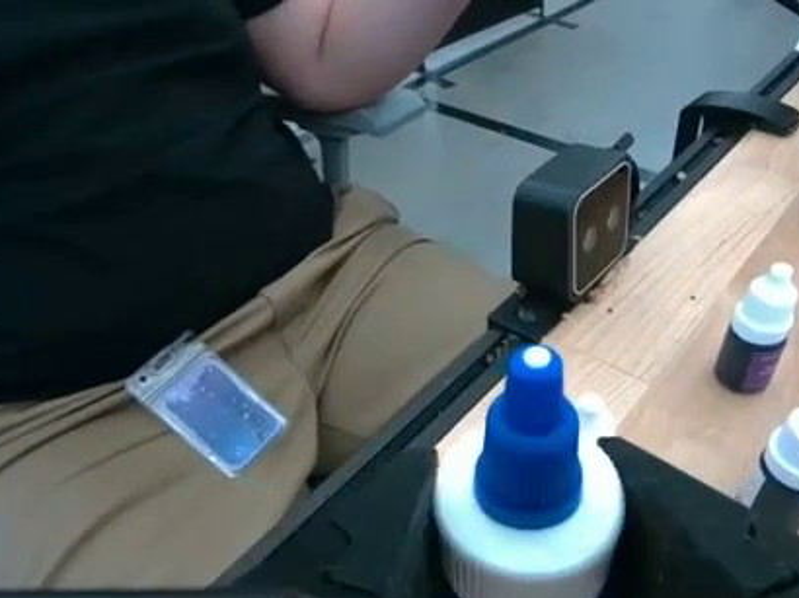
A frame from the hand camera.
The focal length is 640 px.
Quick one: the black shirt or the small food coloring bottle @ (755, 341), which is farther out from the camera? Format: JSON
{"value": "black shirt"}
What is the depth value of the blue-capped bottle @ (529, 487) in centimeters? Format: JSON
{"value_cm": 8.2}
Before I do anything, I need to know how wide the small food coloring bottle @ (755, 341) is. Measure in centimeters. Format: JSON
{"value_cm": 1.7}
